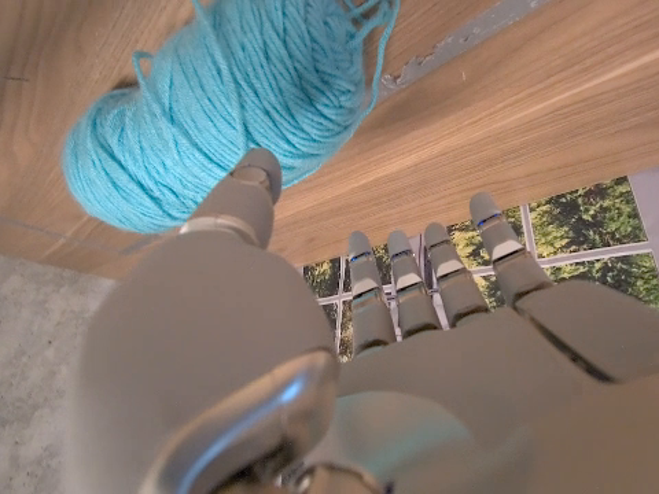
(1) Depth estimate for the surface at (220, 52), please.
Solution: The surface at (220, 52) sits about 16.9cm away.
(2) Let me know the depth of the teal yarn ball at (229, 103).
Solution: Maybe 17.8cm.
